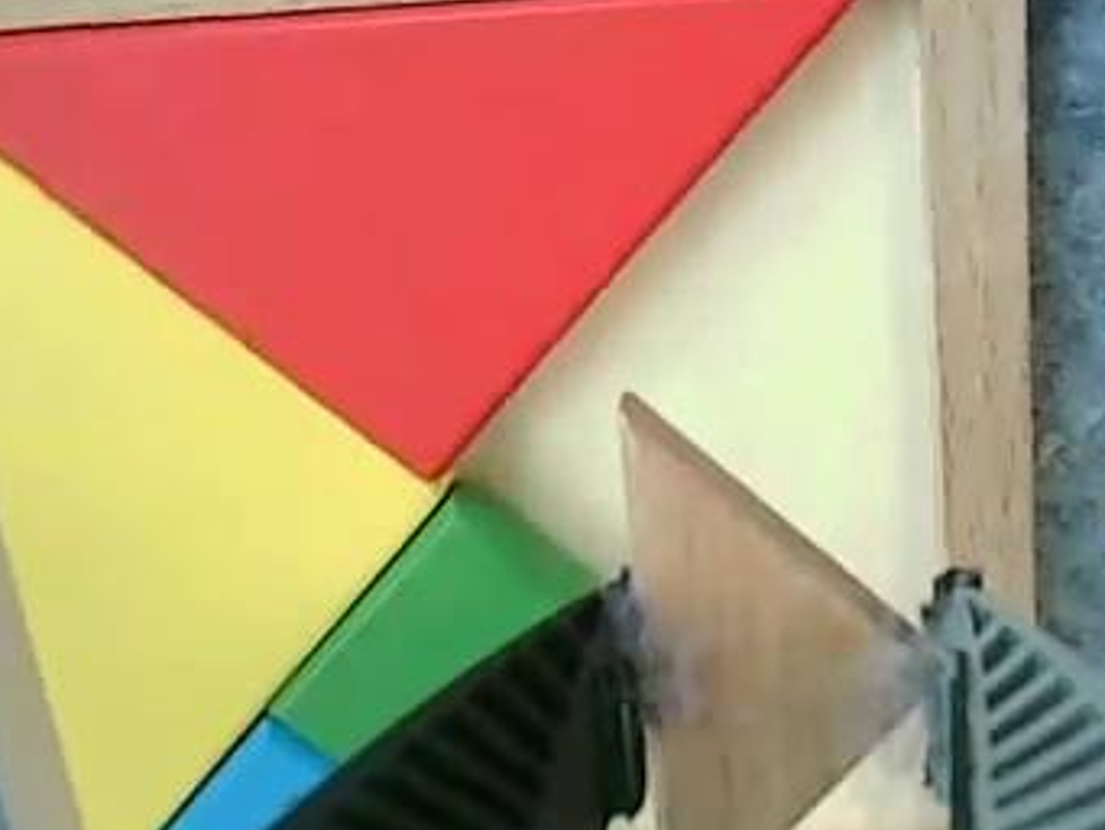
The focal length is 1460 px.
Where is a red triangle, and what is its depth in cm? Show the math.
Pixel: (377, 179)
Edges: (371, 10), (403, 463)
Size in pixels = √((403 - 371)² + (463 - 10)²) = 454 px
Physical size ≈ 4.7 cm
Distance = focal length × physical size / size in pixels = 1460 × 4.7 / 454 = 15.1 cm
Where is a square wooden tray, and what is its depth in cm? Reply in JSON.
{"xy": [977, 215], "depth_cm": 14.2}
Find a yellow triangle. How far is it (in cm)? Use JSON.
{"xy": [118, 500], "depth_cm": 16.2}
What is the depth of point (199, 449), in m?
0.159
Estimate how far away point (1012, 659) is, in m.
0.109
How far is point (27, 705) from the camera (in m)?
0.175
